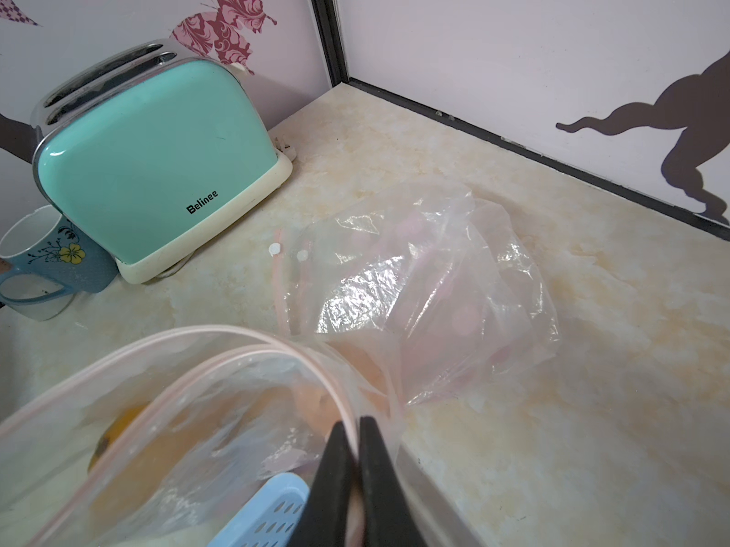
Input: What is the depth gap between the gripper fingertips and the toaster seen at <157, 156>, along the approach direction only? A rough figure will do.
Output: 30 cm forward.
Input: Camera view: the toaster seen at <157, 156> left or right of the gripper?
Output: From what I can see, left.
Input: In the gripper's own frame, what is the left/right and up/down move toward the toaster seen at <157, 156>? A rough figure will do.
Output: Move 23 cm left and 3 cm up.
